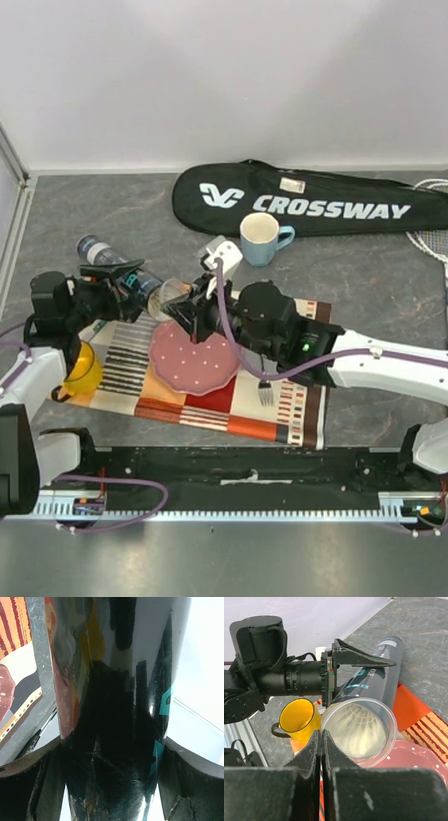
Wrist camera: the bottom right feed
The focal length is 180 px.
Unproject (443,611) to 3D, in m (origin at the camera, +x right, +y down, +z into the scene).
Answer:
(0.311, -0.282, 0.545)

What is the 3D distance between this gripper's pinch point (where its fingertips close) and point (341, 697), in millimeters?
69

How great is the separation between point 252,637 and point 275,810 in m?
0.244

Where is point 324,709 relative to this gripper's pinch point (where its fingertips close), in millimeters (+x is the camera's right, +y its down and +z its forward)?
(-21, -20, 335)

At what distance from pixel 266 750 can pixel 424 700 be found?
0.413m

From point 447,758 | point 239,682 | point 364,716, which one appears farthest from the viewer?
point 447,758

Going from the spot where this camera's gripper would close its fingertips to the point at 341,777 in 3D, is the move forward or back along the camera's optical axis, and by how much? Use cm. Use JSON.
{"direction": "back", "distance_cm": 11.4}

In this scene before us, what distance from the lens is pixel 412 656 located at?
0.495 m

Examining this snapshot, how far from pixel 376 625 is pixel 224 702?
54.4 centimetres

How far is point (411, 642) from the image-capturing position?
20.55 inches

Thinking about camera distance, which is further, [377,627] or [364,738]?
[377,627]

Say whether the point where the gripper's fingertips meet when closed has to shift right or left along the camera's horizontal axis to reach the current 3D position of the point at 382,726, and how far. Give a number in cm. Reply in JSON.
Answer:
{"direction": "right", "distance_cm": 5.7}

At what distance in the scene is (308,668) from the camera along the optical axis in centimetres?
27.7

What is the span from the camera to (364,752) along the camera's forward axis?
0.187m

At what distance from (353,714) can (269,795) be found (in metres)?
0.157

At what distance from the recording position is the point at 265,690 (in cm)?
28.1

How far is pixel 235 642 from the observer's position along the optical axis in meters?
0.227

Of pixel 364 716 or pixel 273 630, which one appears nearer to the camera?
pixel 364 716

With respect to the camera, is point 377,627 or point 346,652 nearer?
point 346,652

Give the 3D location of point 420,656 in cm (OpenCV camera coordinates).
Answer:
(21.8, -13.5, 48.6)

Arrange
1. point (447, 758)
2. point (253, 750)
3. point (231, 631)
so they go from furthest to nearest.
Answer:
point (253, 750) > point (447, 758) > point (231, 631)

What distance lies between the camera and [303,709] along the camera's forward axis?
0.444m

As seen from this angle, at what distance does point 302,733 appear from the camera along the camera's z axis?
0.386 meters

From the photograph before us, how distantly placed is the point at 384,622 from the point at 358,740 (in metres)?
0.546

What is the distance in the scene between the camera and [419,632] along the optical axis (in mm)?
534

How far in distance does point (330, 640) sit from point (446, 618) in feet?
1.186

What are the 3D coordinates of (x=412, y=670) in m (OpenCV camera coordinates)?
(0.192, -0.098, 0.472)
